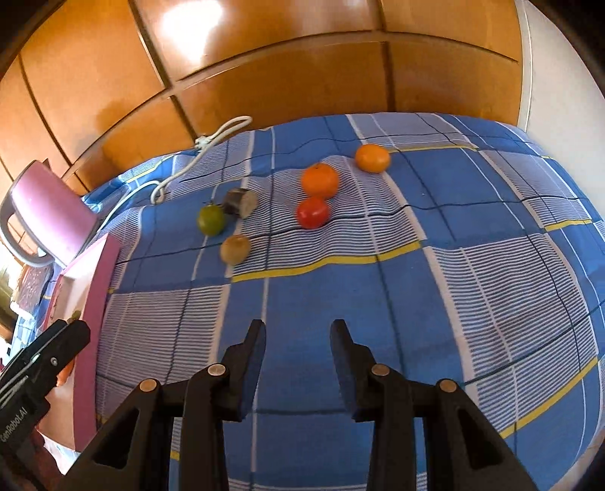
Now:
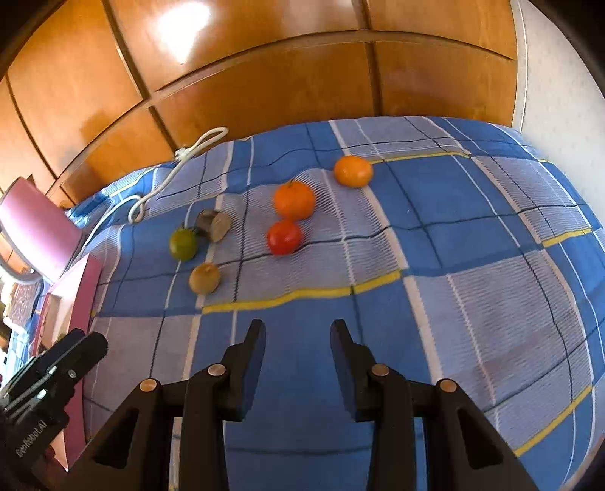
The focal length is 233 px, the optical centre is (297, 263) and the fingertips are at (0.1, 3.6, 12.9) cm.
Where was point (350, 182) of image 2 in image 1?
[369, 167]
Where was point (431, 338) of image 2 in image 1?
[451, 299]
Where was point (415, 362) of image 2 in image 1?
[439, 318]
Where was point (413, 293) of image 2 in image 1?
[432, 260]
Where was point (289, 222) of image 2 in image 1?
[316, 199]
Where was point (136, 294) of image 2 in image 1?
[160, 269]
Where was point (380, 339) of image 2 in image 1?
[405, 299]
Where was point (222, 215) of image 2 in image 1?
[251, 193]
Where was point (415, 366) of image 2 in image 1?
[439, 322]
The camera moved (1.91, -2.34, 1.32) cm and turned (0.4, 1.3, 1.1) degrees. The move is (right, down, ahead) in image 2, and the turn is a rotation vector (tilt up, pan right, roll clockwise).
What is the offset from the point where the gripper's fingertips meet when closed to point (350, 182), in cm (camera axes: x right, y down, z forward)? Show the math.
In image 1: (369, 167)
Lens distortion: too large to triangulate
Depth by eye ≈ 21.9 cm
Right of the camera ≈ 5.3 cm
Down from the camera ≈ -8.1 cm
Offset = (right, down, depth) - fingertips = (5.3, -8.1, 21.9) - (0.1, 3.6, 12.9) = (5.2, -11.7, 9.0) cm
Between the fingers? no
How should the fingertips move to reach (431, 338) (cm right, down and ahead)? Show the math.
In image 1: (451, 299)
Lens distortion: too large to triangulate
Depth by eye ≈ 12.5 cm
Right of the camera ≈ 8.5 cm
Down from the camera ≈ 4.8 cm
Offset = (right, down, depth) - fingertips = (8.5, 4.8, 12.5) - (0.1, 3.6, 12.9) = (8.4, 1.2, -0.4) cm
Between the fingers? no
